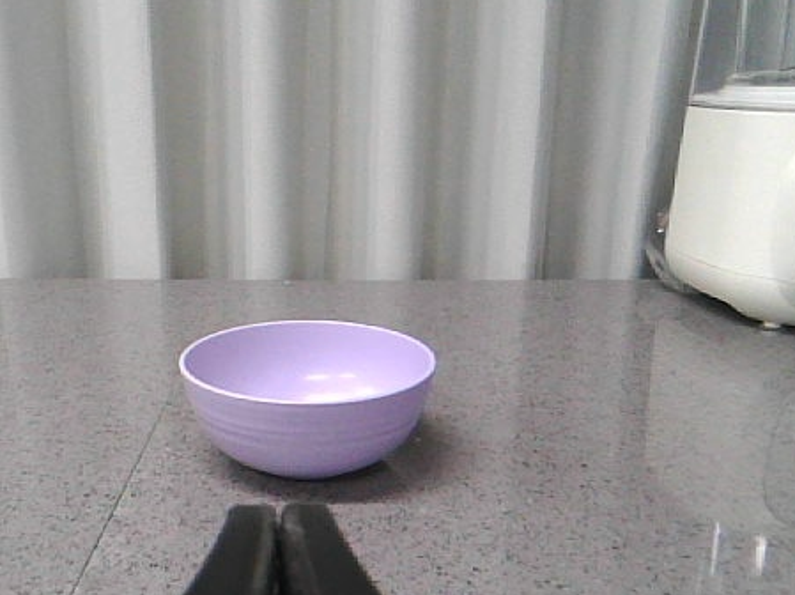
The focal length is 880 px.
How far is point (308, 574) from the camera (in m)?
0.10
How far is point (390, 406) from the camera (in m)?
0.41
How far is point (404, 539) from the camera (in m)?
0.40
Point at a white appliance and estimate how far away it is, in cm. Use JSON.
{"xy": [760, 204], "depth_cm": 65.6}
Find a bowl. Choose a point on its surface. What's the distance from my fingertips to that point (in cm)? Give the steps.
Where the fingertips would meet: pixel (280, 571), depth ≈ 12.0 cm
Bowl: pixel (300, 372), depth ≈ 51.8 cm
Ahead = object depth − fingertip depth = 51.8 − 12.0 = 39.8 cm
Right of the fingertips ≈ 1.2 cm
Down from the fingertips ≈ -1.7 cm
Straight-line distance = √(ahead² + right² + down²) = √(39.8² + 1.2² + (-1.7)²) = 39.9 cm
